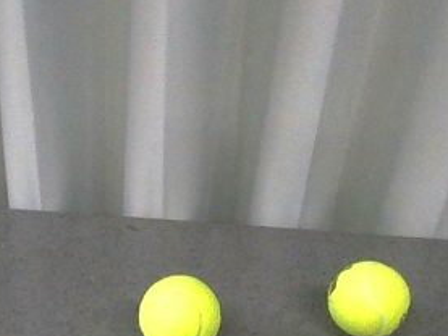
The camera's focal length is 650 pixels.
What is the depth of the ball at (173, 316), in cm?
52.2
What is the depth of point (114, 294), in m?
0.61
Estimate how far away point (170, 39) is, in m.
0.63
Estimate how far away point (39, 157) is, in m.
0.70
